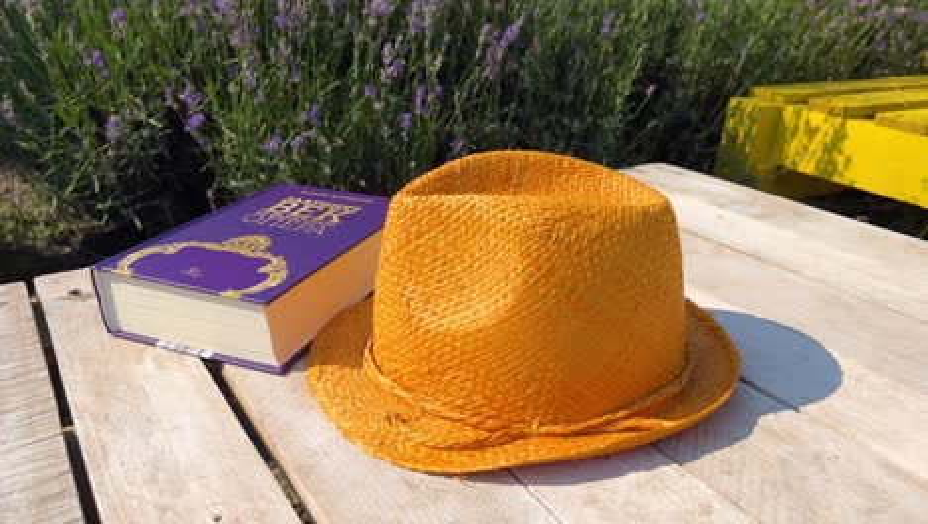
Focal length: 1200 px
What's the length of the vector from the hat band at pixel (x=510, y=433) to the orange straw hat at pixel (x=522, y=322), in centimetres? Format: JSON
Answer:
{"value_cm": 6.8}
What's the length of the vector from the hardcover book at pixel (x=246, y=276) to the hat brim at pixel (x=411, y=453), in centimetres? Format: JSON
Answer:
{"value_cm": 17.5}
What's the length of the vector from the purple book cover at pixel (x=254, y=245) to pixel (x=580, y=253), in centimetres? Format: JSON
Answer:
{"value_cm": 26.4}
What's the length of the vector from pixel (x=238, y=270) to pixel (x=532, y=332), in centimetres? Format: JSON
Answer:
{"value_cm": 22.1}
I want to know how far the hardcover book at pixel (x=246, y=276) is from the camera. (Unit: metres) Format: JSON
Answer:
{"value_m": 0.789}
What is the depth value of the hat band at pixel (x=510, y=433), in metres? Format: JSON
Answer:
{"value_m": 0.704}
